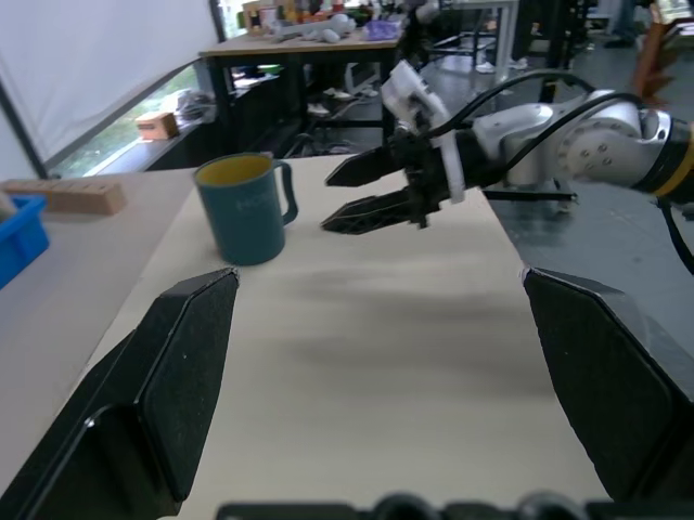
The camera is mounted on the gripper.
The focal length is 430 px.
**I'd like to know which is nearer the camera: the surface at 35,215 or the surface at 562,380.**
The surface at 562,380.

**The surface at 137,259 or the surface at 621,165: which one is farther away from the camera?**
The surface at 137,259.

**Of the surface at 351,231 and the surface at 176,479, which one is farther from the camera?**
The surface at 351,231.

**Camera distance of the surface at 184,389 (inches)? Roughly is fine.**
3 in.

